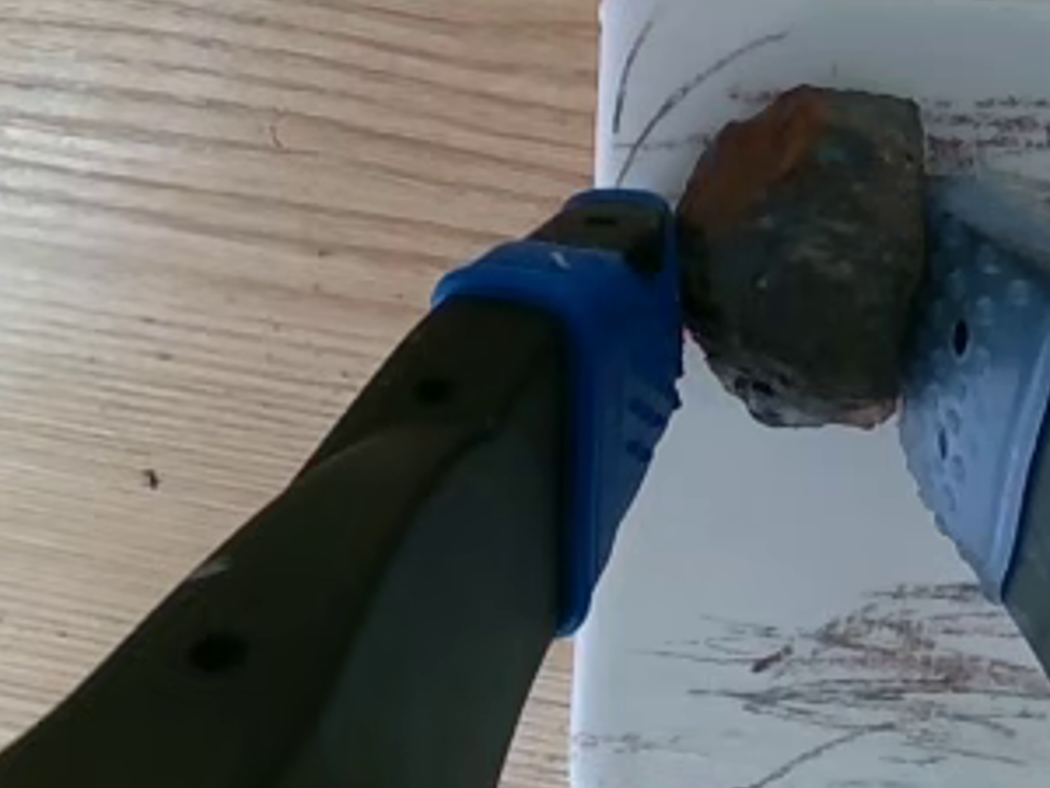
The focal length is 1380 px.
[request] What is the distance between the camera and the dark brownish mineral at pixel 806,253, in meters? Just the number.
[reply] 0.126
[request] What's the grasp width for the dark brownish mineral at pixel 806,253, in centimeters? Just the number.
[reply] 2.3
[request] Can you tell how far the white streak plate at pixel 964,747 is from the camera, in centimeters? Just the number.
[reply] 14.3
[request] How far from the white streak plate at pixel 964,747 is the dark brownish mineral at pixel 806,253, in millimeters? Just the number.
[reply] 57
